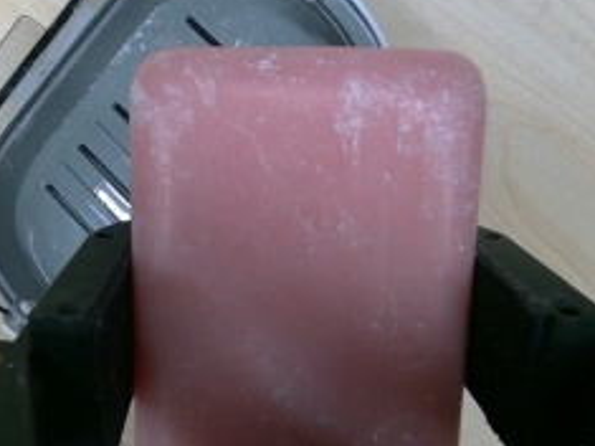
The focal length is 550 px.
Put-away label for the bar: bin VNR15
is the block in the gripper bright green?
No, it's pink.

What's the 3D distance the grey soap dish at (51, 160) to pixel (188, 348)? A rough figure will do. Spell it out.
one hundred six millimetres

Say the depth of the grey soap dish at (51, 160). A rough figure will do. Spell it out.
one hundred fifty-eight millimetres

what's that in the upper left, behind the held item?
A grey slotted tray, like a soap dish.

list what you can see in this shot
A pink bar, black gripper fingers, a grey slotted dish and a light wood surface.

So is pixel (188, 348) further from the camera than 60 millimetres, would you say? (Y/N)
Y

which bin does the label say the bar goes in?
VNR15

